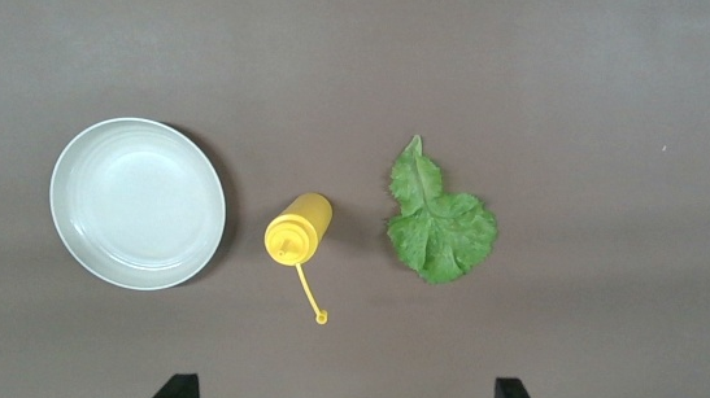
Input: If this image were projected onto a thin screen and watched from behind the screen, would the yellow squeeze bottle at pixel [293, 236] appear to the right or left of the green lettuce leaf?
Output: right
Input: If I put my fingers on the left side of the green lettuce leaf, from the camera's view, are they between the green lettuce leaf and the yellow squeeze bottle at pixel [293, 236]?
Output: yes
